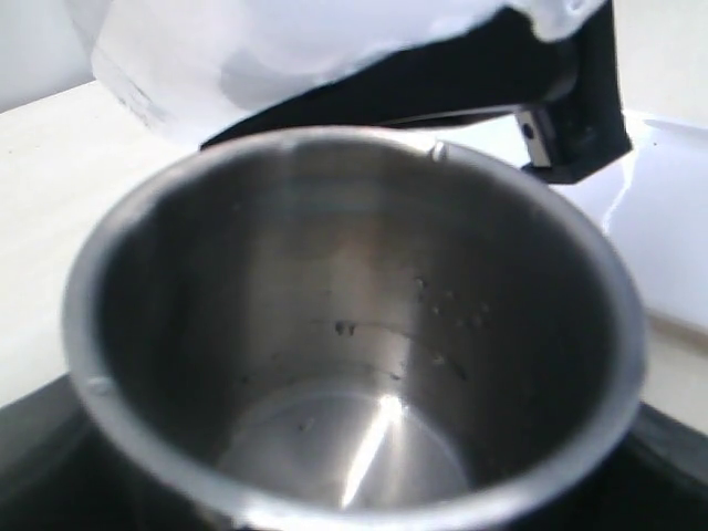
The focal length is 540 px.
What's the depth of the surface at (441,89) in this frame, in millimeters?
127 mm.
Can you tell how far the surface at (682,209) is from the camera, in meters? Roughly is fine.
0.28 m.
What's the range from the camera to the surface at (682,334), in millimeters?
205 mm.
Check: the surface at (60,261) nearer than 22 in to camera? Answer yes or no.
Yes.
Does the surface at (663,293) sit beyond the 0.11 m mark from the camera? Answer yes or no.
Yes.
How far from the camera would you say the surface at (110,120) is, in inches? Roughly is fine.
15 in.
